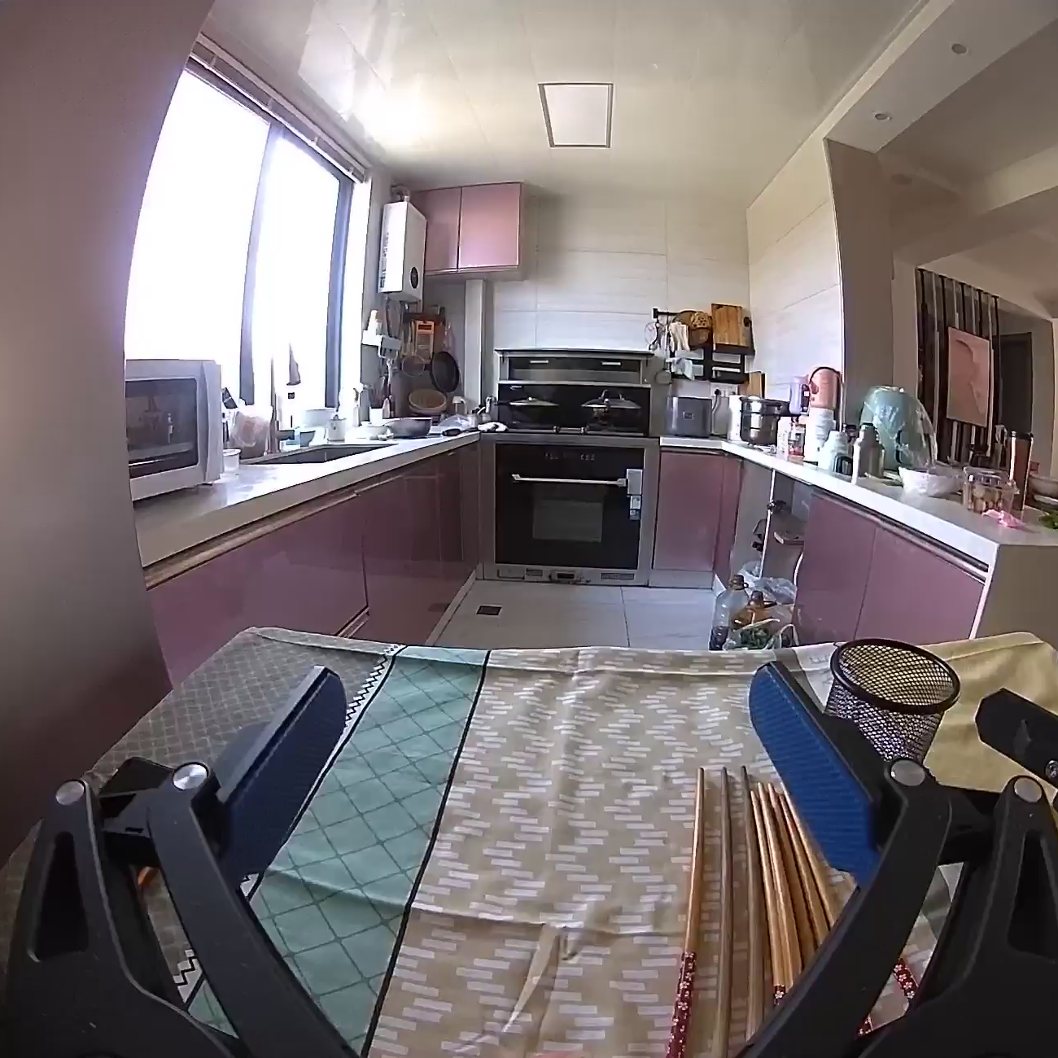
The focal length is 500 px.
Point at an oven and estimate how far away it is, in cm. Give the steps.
Position in the image: (571, 504)
Edge pixels: (483, 505), (654, 511)
Size in the image = √((654 − 483)² + (511 − 505)²) = 171 px
True size ≈ 89.1 cm
Depth = focal length × true size ÷ size in the image = 500 × 89.1 ÷ 171 = 260.5 cm
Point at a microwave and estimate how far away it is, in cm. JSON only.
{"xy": [173, 398], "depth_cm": 71.6}
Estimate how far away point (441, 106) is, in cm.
158.7
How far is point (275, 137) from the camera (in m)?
1.365
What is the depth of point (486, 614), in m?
2.293
